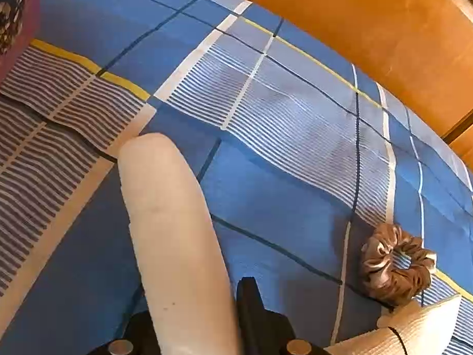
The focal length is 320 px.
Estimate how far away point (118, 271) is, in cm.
11.9
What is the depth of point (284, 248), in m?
0.153
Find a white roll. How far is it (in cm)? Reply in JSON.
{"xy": [185, 281], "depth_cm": 8.5}
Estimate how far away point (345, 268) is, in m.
0.162
